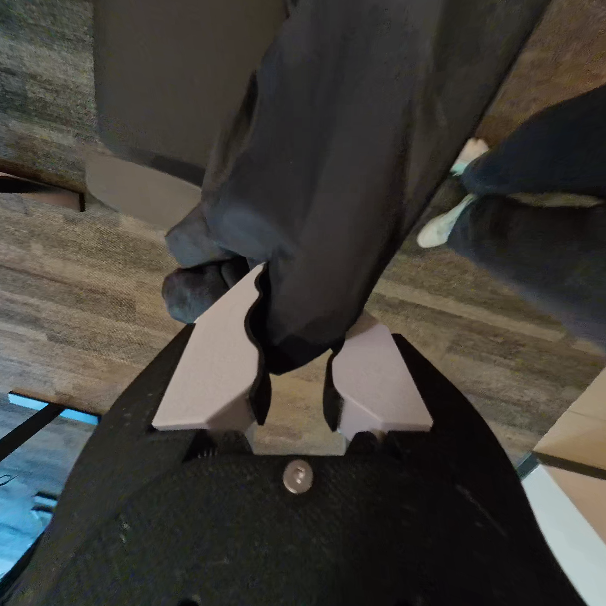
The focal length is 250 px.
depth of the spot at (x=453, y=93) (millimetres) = 61
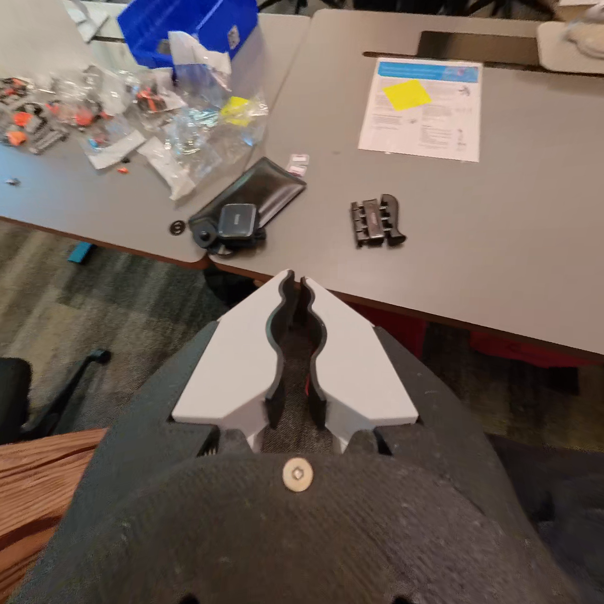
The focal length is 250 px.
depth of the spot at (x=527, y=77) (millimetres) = 523
